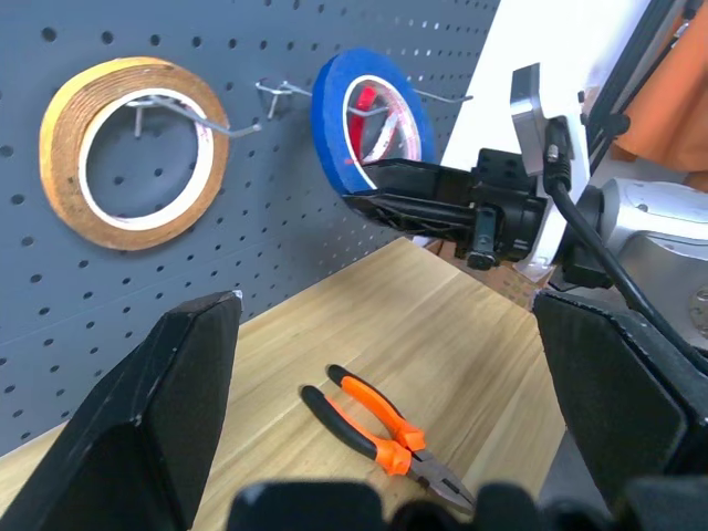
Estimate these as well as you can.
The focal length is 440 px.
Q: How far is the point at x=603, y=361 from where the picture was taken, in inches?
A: 3.1 inches.
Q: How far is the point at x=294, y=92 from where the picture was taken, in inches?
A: 11.3 inches.
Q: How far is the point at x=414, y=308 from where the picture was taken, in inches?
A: 19.7 inches.
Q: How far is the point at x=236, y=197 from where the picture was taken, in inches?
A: 11.9 inches.
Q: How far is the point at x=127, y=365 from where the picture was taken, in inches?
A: 2.7 inches.
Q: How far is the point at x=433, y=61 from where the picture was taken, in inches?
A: 16.2 inches.
